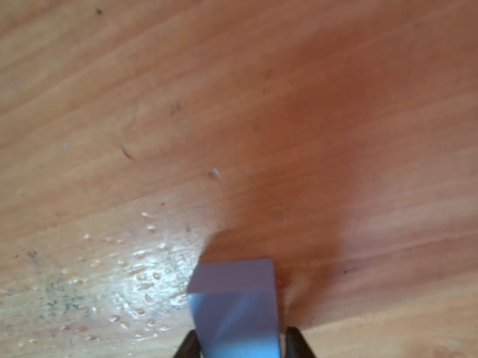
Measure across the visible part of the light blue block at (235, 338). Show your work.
Real size ≈ 2.8 cm
Opposite edges: (200, 342), (279, 335)
Size in pixels = √((279 - 200)² + (342 - 335)²) = 79 px
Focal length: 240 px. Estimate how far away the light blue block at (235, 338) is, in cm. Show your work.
Depth = focal length · real size / size in pixels = 240 · 2.8 / 79 = 8.5 cm
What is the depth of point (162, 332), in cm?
10.8
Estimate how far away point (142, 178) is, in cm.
8.2
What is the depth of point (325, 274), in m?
0.090
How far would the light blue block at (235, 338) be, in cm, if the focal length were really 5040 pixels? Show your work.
Depth = focal length · real size / size in pixels = 5040 · 2.8 / 79 = 178.6 cm
